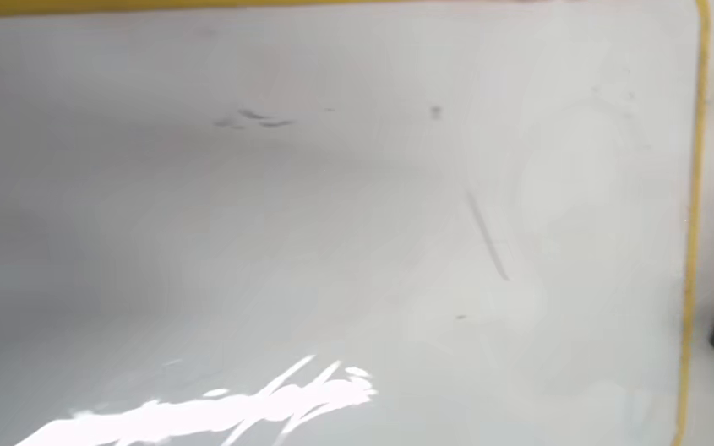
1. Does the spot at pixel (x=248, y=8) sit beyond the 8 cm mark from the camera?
Yes
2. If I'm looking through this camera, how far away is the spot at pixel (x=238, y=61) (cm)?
12.2 cm
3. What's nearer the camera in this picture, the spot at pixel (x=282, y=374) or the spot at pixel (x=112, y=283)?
The spot at pixel (x=112, y=283)
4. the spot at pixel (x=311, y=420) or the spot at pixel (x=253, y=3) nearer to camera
The spot at pixel (x=253, y=3)
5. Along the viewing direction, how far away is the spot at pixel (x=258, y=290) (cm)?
13.8 cm
